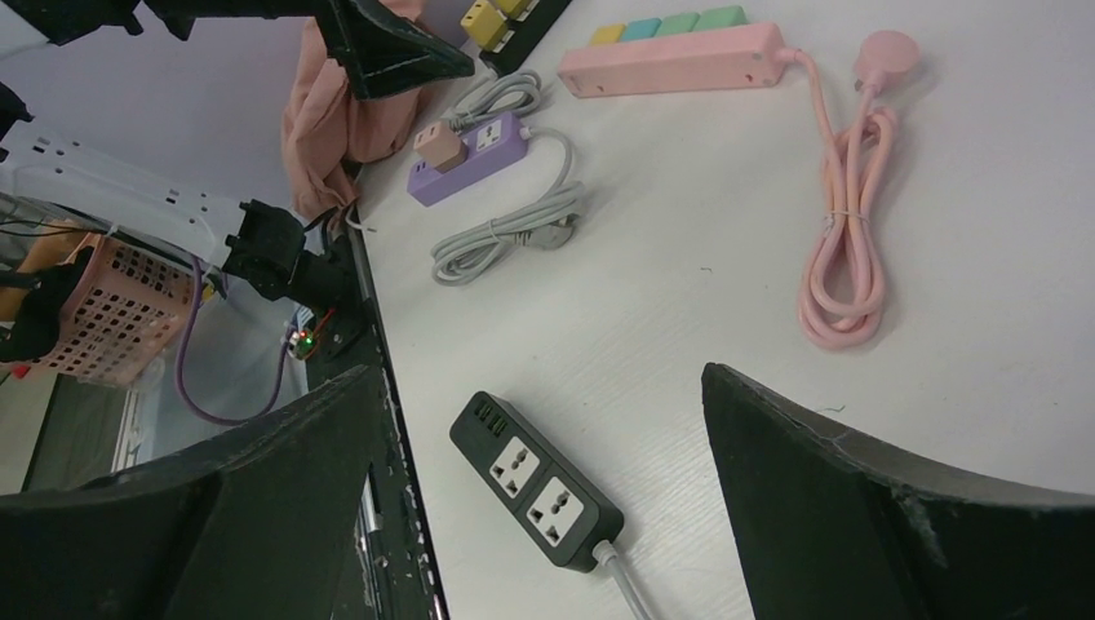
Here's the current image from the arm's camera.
If a point cloud filter discards everything beyond a cutoff distance, which of the pink power strip at (713, 58) or the yellow plug at (484, 32) could survive while the other is cut? Return JSON.

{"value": "the pink power strip"}

Suppose a robot labels objects in order along a horizontal pass, and the yellow plug at (484, 32) gets a later label than the pink power strip at (713, 58). Did it start at the left or right? Return JSON.

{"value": "right"}

If this shot were displayed unmirrored, unlike a selfie preview, is the yellow plug at (484, 32) on the right or left of the pink power strip at (713, 58)? Return JSON.

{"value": "left"}

